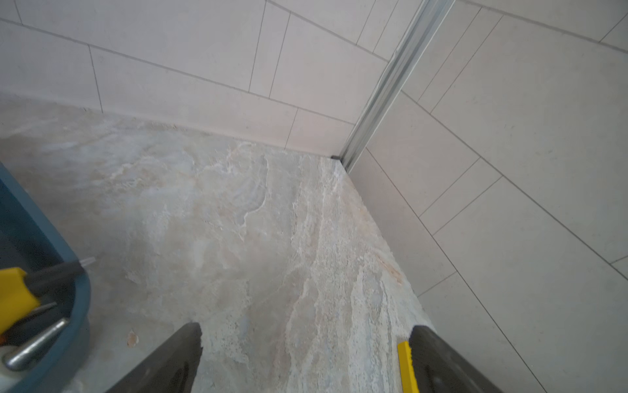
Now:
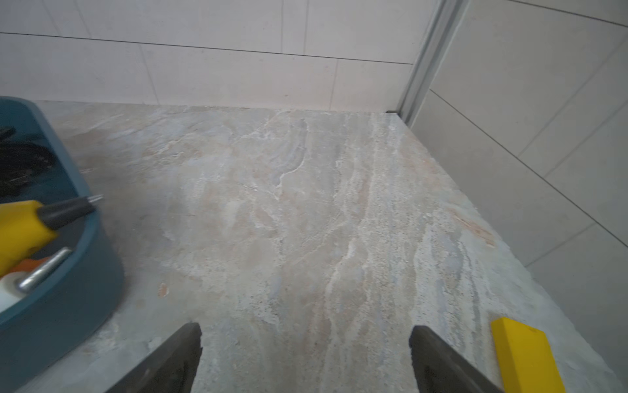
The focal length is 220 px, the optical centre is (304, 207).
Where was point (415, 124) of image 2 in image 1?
[352, 171]
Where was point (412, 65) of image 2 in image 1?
[355, 125]
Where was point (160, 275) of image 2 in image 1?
[127, 322]
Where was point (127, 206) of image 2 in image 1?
[77, 242]
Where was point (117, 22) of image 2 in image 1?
[65, 18]
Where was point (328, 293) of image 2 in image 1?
[288, 330]
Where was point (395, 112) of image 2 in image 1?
[339, 159]
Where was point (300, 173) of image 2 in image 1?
[262, 213]
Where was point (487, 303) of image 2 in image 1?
[396, 330]
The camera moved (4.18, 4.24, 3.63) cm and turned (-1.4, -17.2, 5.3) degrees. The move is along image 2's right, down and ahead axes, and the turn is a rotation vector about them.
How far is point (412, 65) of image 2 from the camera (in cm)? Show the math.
In image 1: (355, 125)
Lens distortion: small, but non-square pixels can throw off triangulation
Depth ≈ 39.8 cm
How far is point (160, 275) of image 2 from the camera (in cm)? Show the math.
In image 1: (127, 322)
Lens distortion: small, but non-square pixels can throw off triangulation
Depth ≈ 18.3 cm
